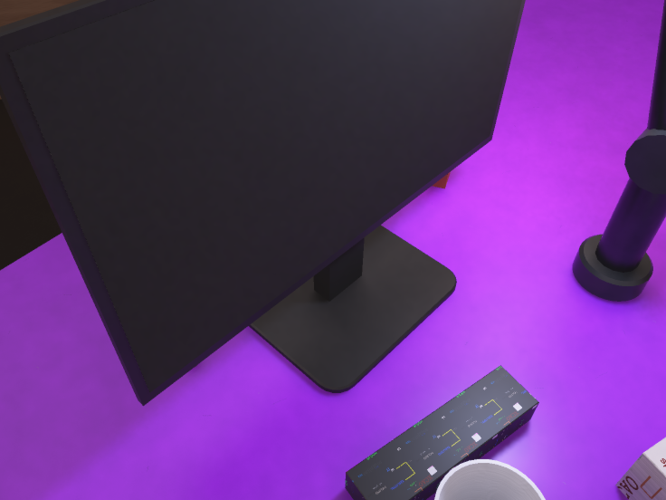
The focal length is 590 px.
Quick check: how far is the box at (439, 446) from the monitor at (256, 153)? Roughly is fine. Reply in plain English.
It comes to 303 mm.
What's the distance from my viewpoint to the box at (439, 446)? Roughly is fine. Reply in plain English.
530 mm from the camera.
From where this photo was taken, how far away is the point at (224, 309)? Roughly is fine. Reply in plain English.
Close to 510 mm.
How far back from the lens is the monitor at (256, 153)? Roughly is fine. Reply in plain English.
Roughly 436 mm.
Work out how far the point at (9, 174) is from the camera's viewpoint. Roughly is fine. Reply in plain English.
Close to 2313 mm.
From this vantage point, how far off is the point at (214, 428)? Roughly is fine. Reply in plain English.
The point at (214, 428) sits about 578 mm away.
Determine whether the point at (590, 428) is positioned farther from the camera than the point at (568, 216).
Nope.
